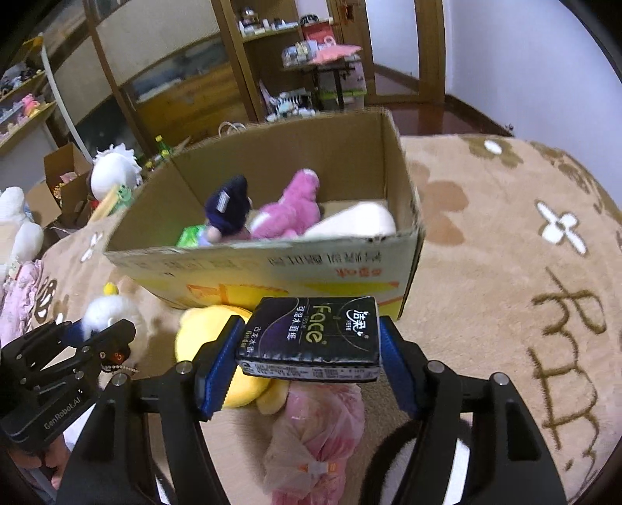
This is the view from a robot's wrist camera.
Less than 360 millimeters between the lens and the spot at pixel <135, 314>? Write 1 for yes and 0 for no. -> 1
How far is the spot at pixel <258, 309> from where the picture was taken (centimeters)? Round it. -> 12 centimeters or so.
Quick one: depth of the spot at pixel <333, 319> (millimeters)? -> 105 millimeters, roughly.
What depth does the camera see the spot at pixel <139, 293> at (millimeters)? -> Its depth is about 255 millimeters.
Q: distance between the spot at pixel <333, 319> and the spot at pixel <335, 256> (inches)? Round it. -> It comes to 1 inch.
